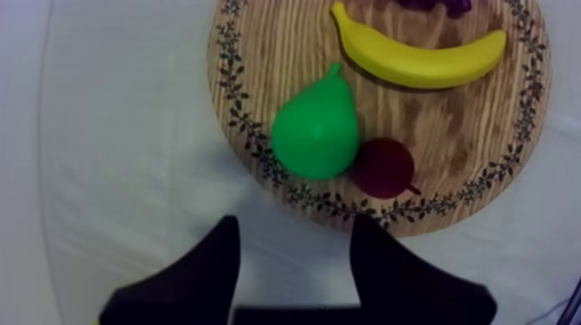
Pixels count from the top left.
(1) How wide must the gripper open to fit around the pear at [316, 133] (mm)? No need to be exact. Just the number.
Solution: 75
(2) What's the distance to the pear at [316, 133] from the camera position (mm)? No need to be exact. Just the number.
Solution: 249
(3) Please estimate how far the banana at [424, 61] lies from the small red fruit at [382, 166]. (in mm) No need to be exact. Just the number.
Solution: 91
